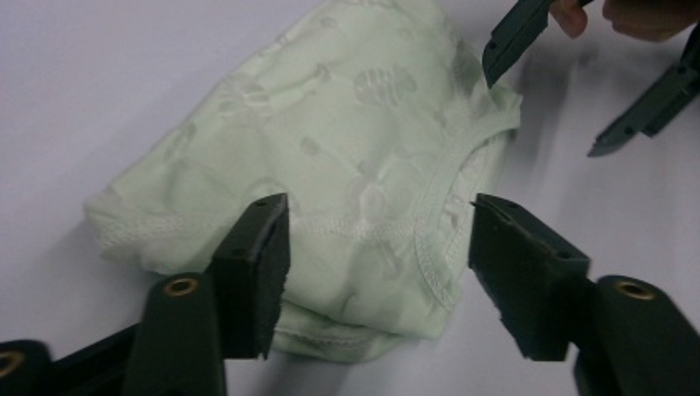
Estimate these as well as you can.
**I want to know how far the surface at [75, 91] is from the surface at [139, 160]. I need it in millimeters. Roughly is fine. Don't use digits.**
Fifty-four millimetres.

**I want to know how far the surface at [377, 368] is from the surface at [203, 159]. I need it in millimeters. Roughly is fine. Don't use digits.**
Ninety-five millimetres.

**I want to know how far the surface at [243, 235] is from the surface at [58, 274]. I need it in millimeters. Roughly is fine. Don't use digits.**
Eighty-two millimetres.

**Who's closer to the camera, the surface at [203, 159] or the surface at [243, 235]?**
The surface at [243, 235].

